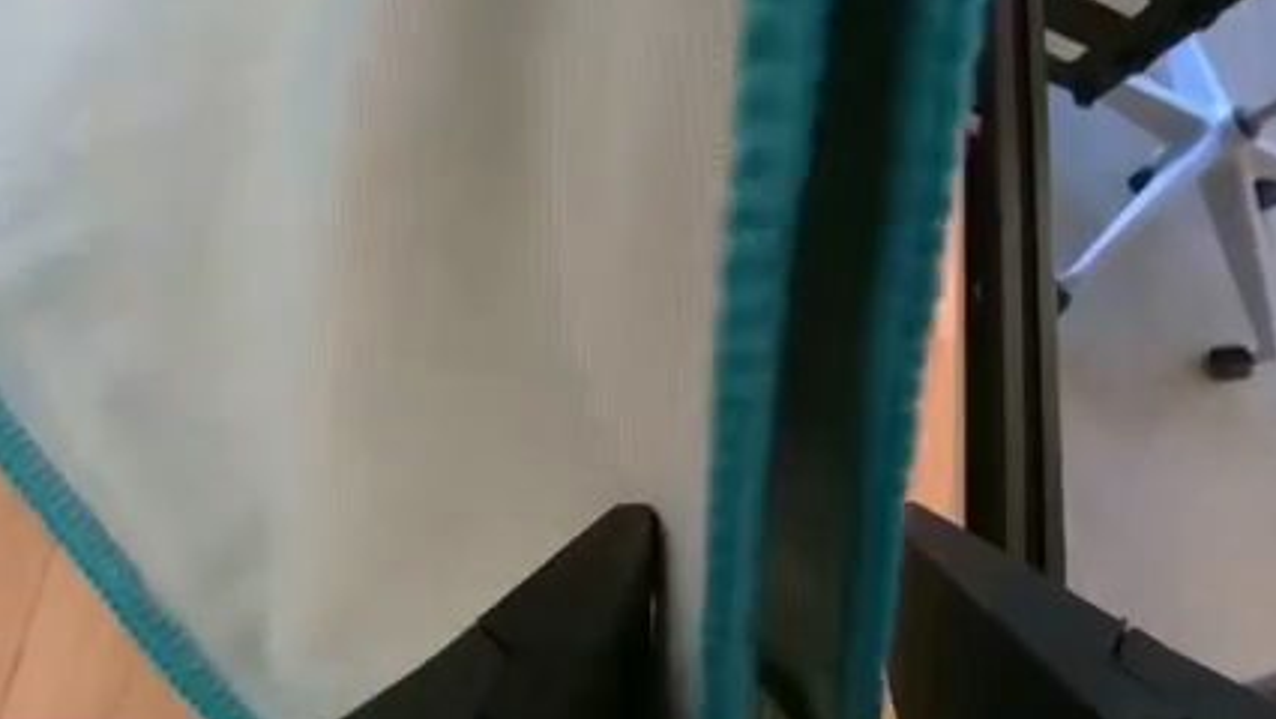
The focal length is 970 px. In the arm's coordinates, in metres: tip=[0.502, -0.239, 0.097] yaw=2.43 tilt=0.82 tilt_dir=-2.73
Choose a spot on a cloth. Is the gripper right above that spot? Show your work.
Cloth: at (289, 142)
Spot straight below the gripper: (527, 644)
Error right in the image ≈ -0.058 m
Error up in the image ≈ 0.091 m
Image right, in the arm's axes = (cos(yaw), sin(yaw)) = (cos(2.43), sin(2.43)) = (-0.757, 0.653)
Image up, in the arm's axes = (-sin(yaw), cos(yaw)) = (-0.653, -0.757)
Move = error right × image right + error up × image up = -0.058 × (-0.757, 0.653) + 0.091 × (-0.653, -0.757) = (-0.016, -0.107) m
Target = tip + move = (0.502, -0.239) + (-0.016, -0.107) = (0.486, -0.346) m
Length of the move = √((-0.016)² + (-0.107)²) = 0.108 m
Lined up (within 0.02 m)? 0.108 ≥ 0.02, so no
